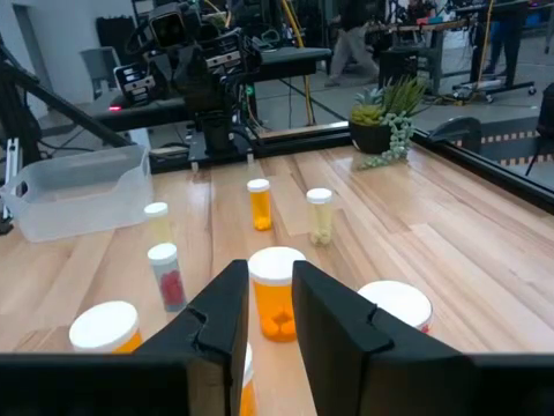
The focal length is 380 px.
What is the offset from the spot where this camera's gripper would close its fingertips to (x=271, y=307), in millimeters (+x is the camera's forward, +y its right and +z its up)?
(184, -3, -59)

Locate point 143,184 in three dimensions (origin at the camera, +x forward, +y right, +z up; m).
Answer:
(0.530, -0.195, 0.035)

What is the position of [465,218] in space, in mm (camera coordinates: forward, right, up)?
(478, 226, -13)

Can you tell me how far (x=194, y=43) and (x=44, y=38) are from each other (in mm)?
4568

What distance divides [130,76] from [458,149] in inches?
21.04

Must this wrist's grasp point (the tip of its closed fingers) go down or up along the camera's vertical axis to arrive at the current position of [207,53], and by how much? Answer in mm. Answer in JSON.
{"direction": "up", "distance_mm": 240}

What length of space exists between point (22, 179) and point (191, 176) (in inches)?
10.86

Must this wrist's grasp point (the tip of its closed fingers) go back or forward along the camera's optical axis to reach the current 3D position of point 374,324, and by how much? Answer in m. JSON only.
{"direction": "back", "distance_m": 0.039}

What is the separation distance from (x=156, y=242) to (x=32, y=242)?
190mm

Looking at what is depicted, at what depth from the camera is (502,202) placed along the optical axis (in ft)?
1.674

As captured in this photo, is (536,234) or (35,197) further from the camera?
(35,197)

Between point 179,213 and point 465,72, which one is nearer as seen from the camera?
point 179,213

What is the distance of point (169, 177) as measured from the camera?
68.9 centimetres

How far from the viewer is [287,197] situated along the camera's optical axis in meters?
0.574

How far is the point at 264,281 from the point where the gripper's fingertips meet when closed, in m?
0.173

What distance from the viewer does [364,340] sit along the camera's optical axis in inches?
2.57

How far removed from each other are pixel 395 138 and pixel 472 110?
4259mm

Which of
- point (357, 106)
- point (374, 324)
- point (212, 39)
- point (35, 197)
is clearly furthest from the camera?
point (357, 106)

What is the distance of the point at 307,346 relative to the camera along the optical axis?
94 millimetres

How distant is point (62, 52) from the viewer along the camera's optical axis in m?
4.026

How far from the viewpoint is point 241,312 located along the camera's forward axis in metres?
0.076

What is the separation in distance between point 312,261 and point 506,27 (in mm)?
4994

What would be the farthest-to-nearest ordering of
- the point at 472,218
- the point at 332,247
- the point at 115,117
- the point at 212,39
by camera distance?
1. the point at 115,117
2. the point at 212,39
3. the point at 472,218
4. the point at 332,247

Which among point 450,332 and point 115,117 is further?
point 115,117

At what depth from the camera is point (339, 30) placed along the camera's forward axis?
408.0 cm

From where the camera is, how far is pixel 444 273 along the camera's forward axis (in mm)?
382

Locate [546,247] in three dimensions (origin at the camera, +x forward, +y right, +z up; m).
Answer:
(0.414, 0.275, -0.041)
